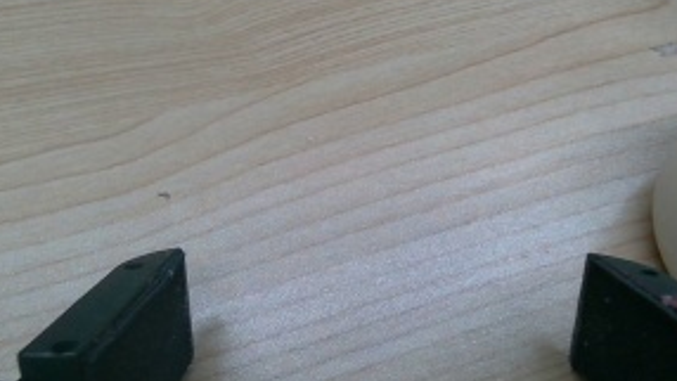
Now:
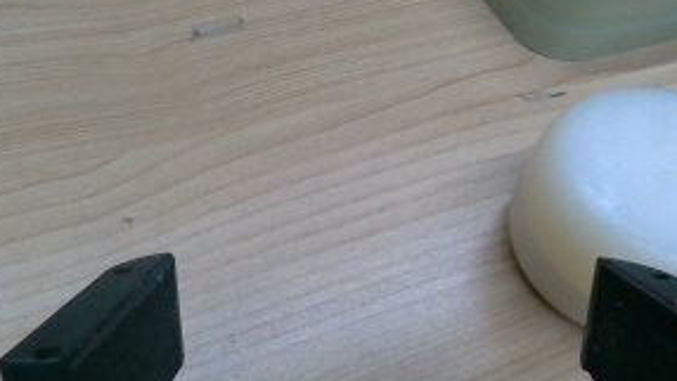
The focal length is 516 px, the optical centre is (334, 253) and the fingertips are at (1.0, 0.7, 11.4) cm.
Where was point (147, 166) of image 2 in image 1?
[190, 129]
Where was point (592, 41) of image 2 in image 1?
out of view
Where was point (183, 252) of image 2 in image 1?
[231, 237]
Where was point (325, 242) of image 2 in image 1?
[410, 230]
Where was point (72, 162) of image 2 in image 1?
[100, 121]
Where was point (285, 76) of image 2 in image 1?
[356, 22]
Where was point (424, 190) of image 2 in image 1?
[535, 167]
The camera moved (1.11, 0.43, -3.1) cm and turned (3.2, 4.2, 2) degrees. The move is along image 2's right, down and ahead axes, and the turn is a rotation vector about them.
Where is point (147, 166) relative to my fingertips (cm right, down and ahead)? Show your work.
Match in image 1: (190, 129)
Lens distortion: small
Corrected for the turn = (190, 129) rotated by (-3.2, -4.2, -2) degrees = (146, 162)
Disparity in y = 162 - 166 = -4 px, too small to triangulate
Estimated depth ≈ 16.0 cm
Right of the camera = (x - centre x) * depth / focal length = (147 - 334) * 16.0 / 516 = -5.8 cm
Down from the camera = (y - centre y) * depth / focal length = (166 - 253) * 16.0 / 516 = -2.7 cm
Offset = (right, down, depth) - fingertips = (-5.8, -2.7, 16.0) - (1.0, 0.7, 11.4) = (-6.8, -3.4, 4.6) cm
Would closing now pinch that exact spot? no
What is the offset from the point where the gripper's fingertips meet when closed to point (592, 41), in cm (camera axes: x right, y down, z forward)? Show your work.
Match in image 1: out of view, so can't triangulate
Estimated depth ≈ 19.0 cm
Right of the camera = (x - centre x) * depth / focal length = (592 - 334) * 19.0 / 516 = 9.5 cm
Down from the camera = (y - centre y) * depth / focal length = (41 - 253) * 19.0 / 516 = -7.8 cm
Offset = (right, down, depth) - fingertips = (9.5, -7.8, 19.0) - (1.0, 0.7, 11.4) = (8.5, -8.5, 7.6) cm
Would closing now pinch that exact spot? no
